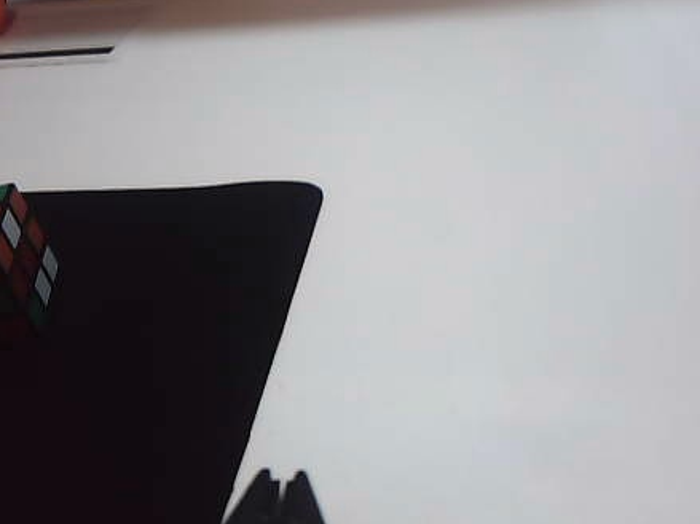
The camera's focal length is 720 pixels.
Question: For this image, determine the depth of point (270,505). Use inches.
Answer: 4 in

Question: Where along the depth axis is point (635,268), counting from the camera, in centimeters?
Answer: 34 cm

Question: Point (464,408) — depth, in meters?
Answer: 0.30 m

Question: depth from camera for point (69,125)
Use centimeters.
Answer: 54 cm

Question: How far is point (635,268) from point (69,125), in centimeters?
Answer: 41 cm

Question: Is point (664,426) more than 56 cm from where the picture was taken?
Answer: no

